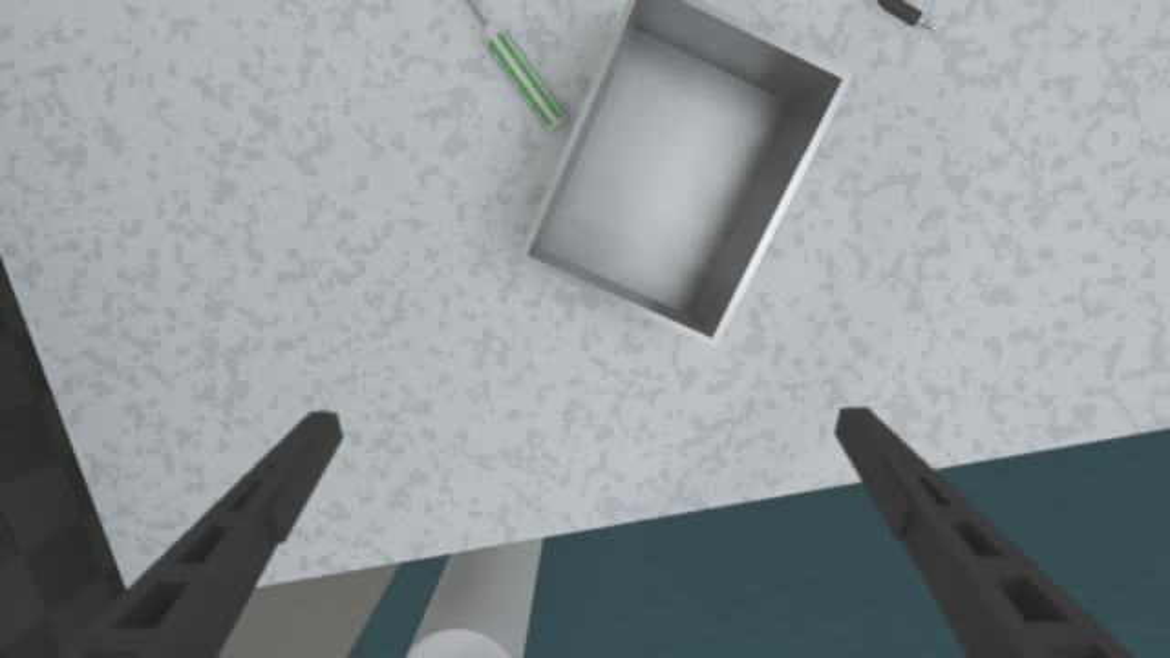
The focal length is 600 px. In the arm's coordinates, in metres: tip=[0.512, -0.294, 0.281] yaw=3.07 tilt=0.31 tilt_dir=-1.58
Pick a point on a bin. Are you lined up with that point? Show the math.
Bin: pixel (682, 163)
Spot straight below the gripper: (594, 280)
Offset right in the picture ~ 0.060 m
Offset up in the picture ~ 0.078 m
Picture right, in the arm's axes = (cos(yaw), sin(yaw)) = (cos(3.07), sin(3.07)) = (-0.997, 0.072)
Picture up, in the arm's axes = (-sin(yaw), cos(yaw)) = (-0.072, -0.997)
Move = offset right * picture right + offset up * picture up = 0.060 * (-0.997, 0.072) + 0.078 * (-0.072, -0.997) = (-0.065, -0.073) m
New position = tip + move = (0.512, -0.294) + (-0.065, -0.073) = (0.447, -0.367) m
Distance to move = sqrt((-0.065)**2 + (-0.073)**2) = 0.098 m
Lined up (within 0.02 m)? 0.098 >= 0.02, so no
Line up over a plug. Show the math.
Plug: pixel (905, 13)
Spot straight below the gripper: (594, 280)
Offset right in the picture ~ 0.197 m
Offset up in the picture ~ 0.167 m
Picture right, in the arm's axes = (cos(yaw), sin(yaw)) = (cos(3.07), sin(3.07)) = (-0.997, 0.072)
Picture up, in the arm's axes = (-sin(yaw), cos(yaw)) = (-0.072, -0.997)
Move = offset right * picture right + offset up * picture up = 0.197 * (-0.997, 0.072) + 0.167 * (-0.072, -0.997) = (-0.208, -0.152) m
New position = tip + move = (0.512, -0.294) + (-0.208, -0.152) = (0.304, -0.446) m
Distance to move = sqrt((-0.208)**2 + (-0.152)**2) = 0.258 m
Already lined up (within 0.02 m)? 0.258 >= 0.02, so no
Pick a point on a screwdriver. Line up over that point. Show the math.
Screwdriver: pixel (521, 74)
Spot straight below the gripper: (594, 280)
Offset right in the picture ~ -0.045 m
Offset up in the picture ~ 0.133 m
Picture right, in the arm's axes = (cos(yaw), sin(yaw)) = (cos(3.07), sin(3.07)) = (-0.997, 0.072)
Picture up, in the arm's axes = (-sin(yaw), cos(yaw)) = (-0.072, -0.997)
Move = offset right * picture right + offset up * picture up = -0.045 * (-0.997, 0.072) + 0.133 * (-0.072, -0.997) = (0.035, -0.136) m
New position = tip + move = (0.512, -0.294) + (0.035, -0.136) = (0.547, -0.430) m
Distance to move = sqrt(0.035**2 + (-0.136)**2) = 0.140 m
Already lined up (within 0.02 m)? 0.140 >= 0.02, so no
